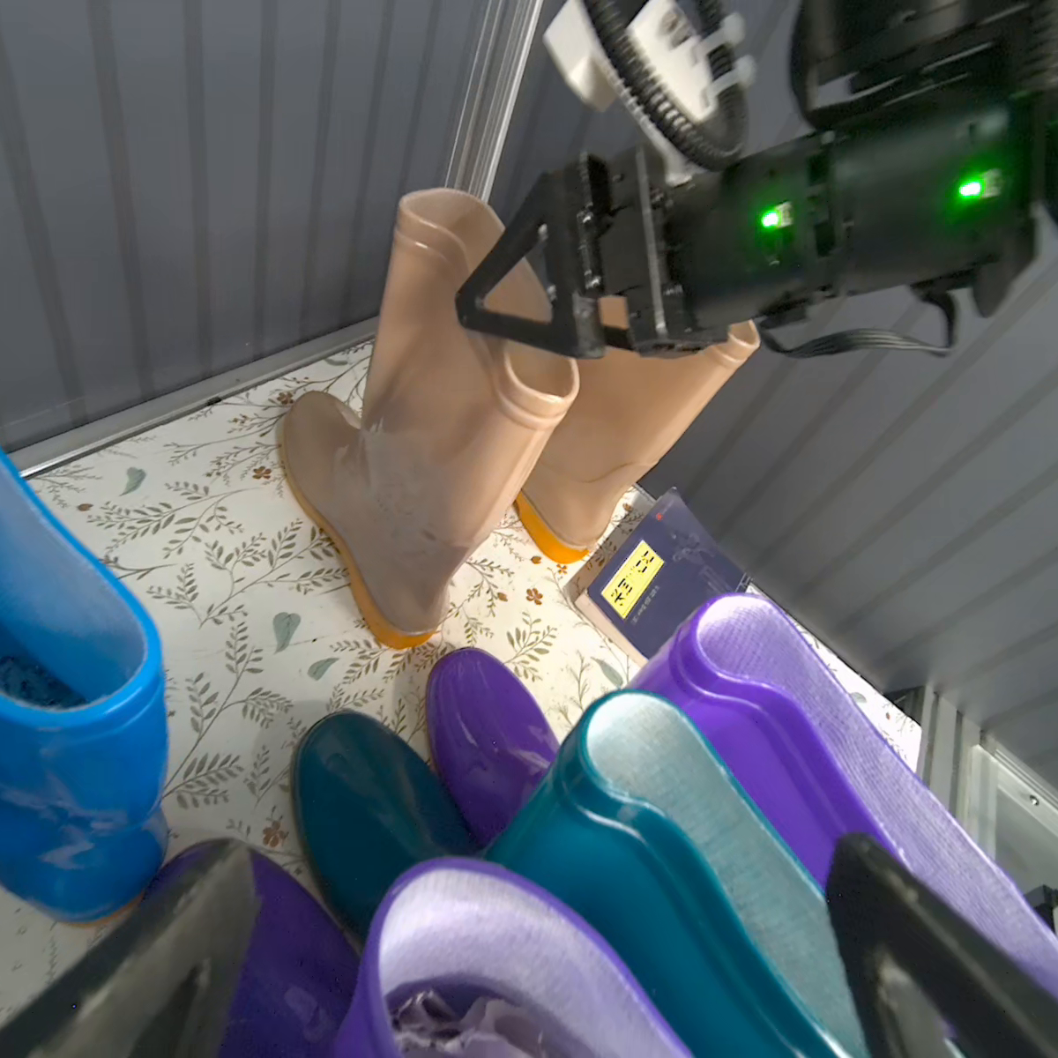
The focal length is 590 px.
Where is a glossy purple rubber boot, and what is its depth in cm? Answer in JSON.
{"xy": [492, 736], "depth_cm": 39.5}
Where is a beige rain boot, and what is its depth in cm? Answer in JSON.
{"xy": [404, 475], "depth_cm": 36.8}
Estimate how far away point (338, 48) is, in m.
0.46
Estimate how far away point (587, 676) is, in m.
0.51
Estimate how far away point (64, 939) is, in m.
0.30
